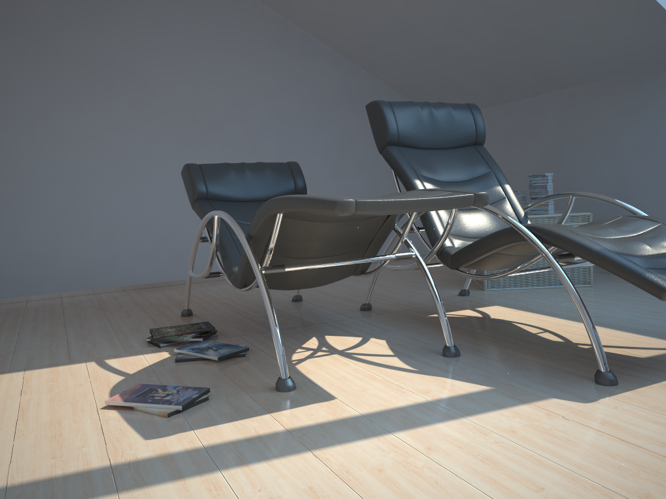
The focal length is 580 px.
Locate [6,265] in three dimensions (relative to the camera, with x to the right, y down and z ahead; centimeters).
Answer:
(-258, 13, 457)

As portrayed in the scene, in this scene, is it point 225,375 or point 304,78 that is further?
point 304,78

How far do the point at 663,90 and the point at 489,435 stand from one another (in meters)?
3.44

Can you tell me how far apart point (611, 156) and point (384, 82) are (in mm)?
2451

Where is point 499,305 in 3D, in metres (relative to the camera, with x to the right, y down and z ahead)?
(1.00, 0.34, 3.49)

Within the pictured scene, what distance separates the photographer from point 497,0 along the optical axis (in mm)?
4042

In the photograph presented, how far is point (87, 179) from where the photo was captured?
4.79 meters

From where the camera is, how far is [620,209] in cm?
441

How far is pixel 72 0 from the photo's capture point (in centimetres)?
467

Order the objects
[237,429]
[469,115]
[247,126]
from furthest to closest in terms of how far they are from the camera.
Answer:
[247,126] → [469,115] → [237,429]

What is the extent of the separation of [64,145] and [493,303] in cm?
358

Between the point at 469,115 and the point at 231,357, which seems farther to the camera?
the point at 469,115

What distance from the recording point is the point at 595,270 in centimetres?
466

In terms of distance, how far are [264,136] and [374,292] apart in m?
2.08

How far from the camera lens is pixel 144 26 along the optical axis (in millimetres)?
4924

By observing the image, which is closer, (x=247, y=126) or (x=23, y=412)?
(x=23, y=412)

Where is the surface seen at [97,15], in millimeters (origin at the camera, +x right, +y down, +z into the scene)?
(-1941, -1930, 4761)

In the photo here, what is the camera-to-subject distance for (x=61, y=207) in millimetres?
4719

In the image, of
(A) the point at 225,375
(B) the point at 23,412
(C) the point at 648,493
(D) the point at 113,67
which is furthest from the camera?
(D) the point at 113,67

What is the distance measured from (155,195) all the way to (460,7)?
2932mm

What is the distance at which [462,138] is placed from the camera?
3482mm

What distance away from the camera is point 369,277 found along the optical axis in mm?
4996

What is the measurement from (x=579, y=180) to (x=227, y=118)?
10.2 ft
